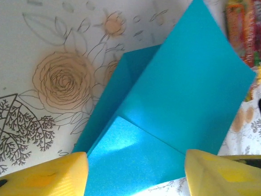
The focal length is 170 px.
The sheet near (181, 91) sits 0.131 m from the camera.
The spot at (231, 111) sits 0.152 m from the camera.
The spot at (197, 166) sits 0.077 m from the camera.
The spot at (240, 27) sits 0.199 m from the camera.
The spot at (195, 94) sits 0.136 m from the camera.
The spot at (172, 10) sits 0.162 m from the camera.
